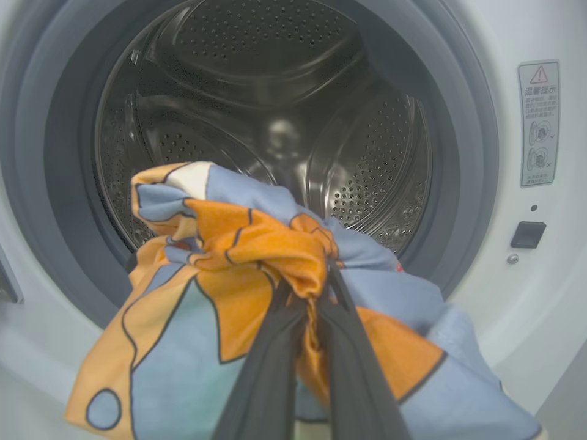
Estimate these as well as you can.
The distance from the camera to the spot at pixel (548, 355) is 243 millimeters.
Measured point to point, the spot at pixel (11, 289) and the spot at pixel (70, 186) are 90 millimeters apart.
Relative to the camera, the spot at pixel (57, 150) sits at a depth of 192 millimeters.
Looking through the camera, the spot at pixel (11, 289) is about 222 millimeters away.
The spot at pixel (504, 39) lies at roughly 151 millimeters from the camera.
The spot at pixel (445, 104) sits 169 millimeters from the camera.
